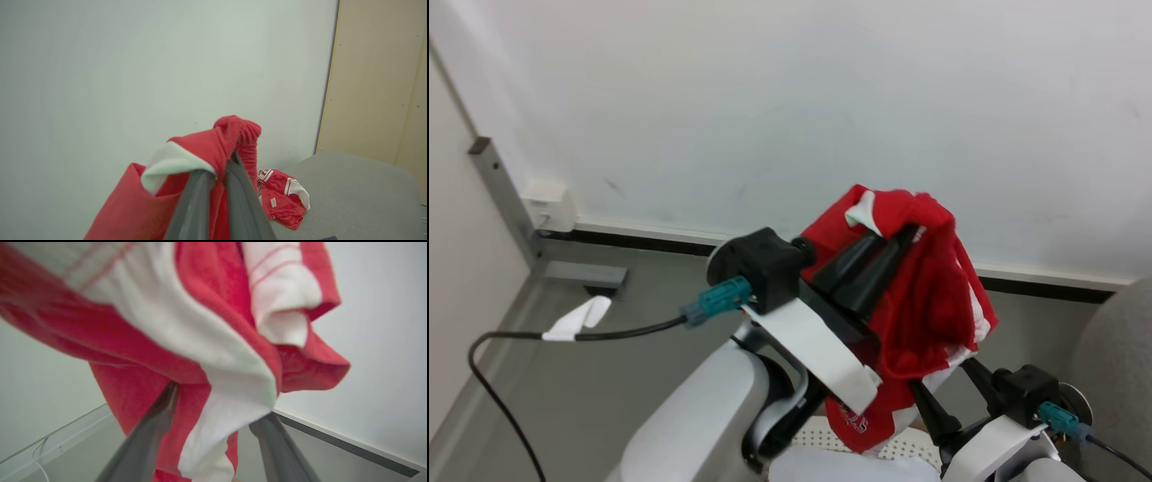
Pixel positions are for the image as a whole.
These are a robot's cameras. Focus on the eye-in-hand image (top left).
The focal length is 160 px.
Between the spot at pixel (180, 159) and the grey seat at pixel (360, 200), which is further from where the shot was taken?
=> The grey seat at pixel (360, 200)
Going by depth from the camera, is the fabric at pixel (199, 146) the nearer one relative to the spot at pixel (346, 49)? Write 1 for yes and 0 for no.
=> 1
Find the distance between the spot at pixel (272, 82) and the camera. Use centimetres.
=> 101.0 cm
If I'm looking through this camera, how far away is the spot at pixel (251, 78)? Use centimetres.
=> 89.5 cm
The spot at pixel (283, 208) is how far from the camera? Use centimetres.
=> 51.4 cm
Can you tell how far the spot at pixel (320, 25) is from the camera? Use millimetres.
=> 1254 mm
